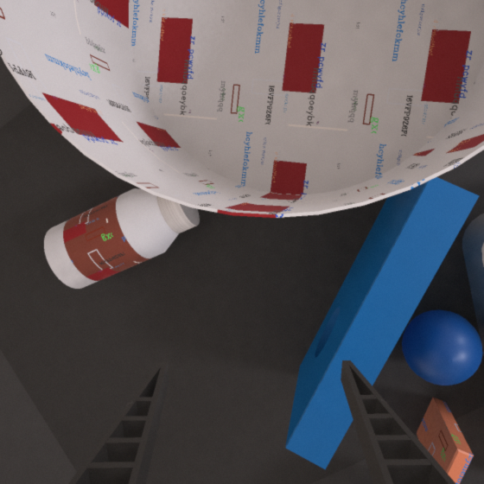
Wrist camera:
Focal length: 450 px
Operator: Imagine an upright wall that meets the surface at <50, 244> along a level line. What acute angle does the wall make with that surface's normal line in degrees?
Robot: 29
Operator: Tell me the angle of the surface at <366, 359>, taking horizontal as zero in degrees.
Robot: 0
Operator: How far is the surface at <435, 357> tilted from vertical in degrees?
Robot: 69
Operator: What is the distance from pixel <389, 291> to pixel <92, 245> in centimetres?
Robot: 17.4
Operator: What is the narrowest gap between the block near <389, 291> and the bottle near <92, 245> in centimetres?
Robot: 9.8
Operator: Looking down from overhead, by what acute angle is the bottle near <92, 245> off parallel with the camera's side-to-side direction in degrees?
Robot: 24
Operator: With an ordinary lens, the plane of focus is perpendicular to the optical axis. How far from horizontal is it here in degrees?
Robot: 13
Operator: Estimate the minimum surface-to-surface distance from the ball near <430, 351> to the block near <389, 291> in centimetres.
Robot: 2.2
